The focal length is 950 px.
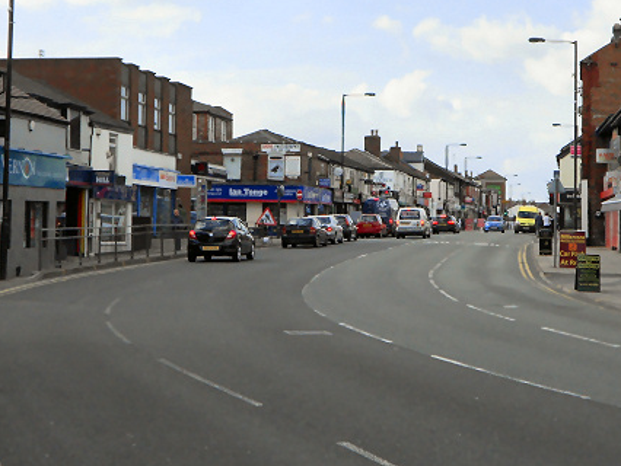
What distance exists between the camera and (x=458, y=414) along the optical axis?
31.1ft

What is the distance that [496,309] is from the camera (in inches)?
814

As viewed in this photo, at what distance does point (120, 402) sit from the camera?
9986mm

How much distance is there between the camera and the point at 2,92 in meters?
33.0

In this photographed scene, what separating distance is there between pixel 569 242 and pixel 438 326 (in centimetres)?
1612

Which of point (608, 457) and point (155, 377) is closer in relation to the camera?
point (608, 457)

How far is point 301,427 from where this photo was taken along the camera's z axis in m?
8.84

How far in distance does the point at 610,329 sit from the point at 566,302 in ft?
19.2

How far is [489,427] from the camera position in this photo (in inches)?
349

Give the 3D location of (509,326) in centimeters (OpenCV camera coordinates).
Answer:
(362, 171, 1735)

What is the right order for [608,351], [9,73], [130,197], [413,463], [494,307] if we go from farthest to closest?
[130,197] > [9,73] > [494,307] > [608,351] > [413,463]

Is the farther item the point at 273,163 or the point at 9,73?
the point at 273,163

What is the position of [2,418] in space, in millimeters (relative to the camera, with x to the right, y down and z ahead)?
(-2918, 1758, 9182)

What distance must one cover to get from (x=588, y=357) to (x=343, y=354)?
3.50 m

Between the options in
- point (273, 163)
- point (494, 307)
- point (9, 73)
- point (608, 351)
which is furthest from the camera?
point (273, 163)

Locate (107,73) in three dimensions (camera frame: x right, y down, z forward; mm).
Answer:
(-9654, -7583, 45350)

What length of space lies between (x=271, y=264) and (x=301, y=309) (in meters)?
15.2

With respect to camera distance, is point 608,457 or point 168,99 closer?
point 608,457

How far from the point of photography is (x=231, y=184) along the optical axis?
77.1 meters

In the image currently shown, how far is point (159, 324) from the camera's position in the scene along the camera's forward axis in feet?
56.1

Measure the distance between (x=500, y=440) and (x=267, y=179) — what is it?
70.4m

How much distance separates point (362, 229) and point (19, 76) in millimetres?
31564

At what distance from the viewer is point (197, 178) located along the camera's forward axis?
56.1m
